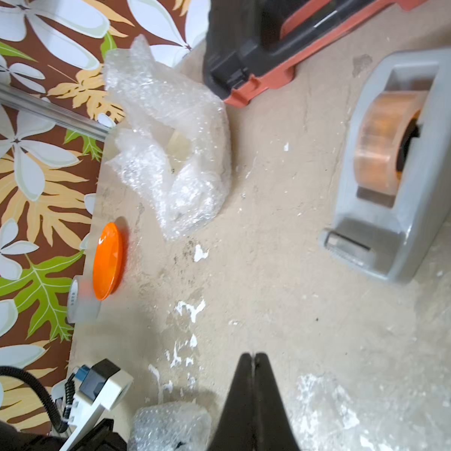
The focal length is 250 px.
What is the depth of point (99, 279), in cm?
54.2
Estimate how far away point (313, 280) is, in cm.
20.5
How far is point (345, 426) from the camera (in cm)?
17.1
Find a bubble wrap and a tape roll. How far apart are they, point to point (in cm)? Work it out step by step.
Bubble wrap: pixel (155, 94), depth ≈ 27.0 cm
Tape roll: pixel (393, 111), depth ≈ 12.3 cm
Offset across the image ≈ 18.7 cm
Depth offset = 27.0 - 12.3 = 14.7 cm
Straight-line distance = sqrt(offset across the image^2 + depth offset^2) = sqrt(18.7^2 + 14.7^2) = 23.8 cm
